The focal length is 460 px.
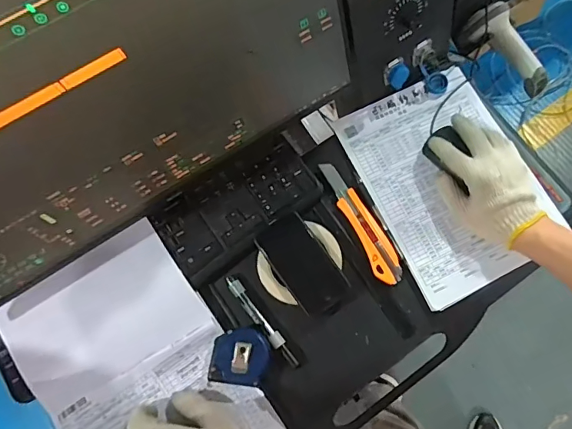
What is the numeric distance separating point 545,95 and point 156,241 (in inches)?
61.02

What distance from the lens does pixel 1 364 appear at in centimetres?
59.7

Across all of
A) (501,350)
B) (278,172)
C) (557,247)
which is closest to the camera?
(557,247)

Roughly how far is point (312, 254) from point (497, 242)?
0.792 feet

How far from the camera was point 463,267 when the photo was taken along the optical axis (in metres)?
0.572

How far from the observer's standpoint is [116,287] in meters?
0.608

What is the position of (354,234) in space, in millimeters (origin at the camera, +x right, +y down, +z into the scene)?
(92, 26, 605)

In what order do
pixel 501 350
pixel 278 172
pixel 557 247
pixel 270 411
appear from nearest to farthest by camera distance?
pixel 557 247 → pixel 270 411 → pixel 278 172 → pixel 501 350

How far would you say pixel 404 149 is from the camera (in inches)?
24.79

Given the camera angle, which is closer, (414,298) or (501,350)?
(414,298)

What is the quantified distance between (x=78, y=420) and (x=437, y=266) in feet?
1.523

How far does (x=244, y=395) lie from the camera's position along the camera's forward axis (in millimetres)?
566

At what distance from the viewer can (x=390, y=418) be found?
1138 millimetres

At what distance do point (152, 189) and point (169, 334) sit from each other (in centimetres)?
18.1

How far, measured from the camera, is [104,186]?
521 millimetres

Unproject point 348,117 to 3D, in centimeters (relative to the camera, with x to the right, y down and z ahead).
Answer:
(9.1, -14.0, 65.0)

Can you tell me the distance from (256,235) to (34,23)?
0.328m

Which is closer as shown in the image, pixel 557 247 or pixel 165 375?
pixel 557 247

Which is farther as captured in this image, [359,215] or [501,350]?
[501,350]

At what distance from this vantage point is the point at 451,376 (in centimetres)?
142.3

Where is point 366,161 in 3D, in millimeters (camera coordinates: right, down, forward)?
(113, -74, 629)

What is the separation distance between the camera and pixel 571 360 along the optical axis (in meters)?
1.245

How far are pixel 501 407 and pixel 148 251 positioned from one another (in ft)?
4.082
